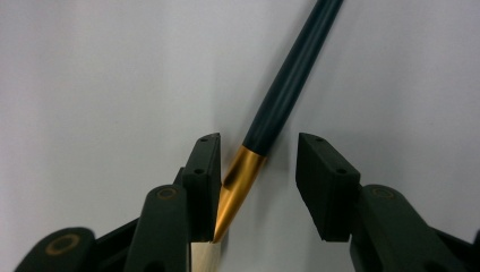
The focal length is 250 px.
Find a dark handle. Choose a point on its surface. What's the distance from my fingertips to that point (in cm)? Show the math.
Where the fingertips would meet: pixel (260, 152), depth ~ 11.4 cm
Dark handle: pixel (289, 85), depth ~ 10.0 cm
Ahead = object depth - fingertip depth = 10.0 - 11.4 = -1.4 cm
Right of the fingertips ~ 1.0 cm
Down from the fingertips ~ -2.8 cm
Distance = sqrt(ahead**2 + right**2 + down**2) = sqrt((-1.4)**2 + 1.0**2 + (-2.8)**2) = 3.3 cm
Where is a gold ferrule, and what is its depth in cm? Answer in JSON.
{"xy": [240, 181], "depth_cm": 10.5}
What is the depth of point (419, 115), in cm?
10.8
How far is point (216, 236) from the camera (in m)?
0.097
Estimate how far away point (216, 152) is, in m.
0.087
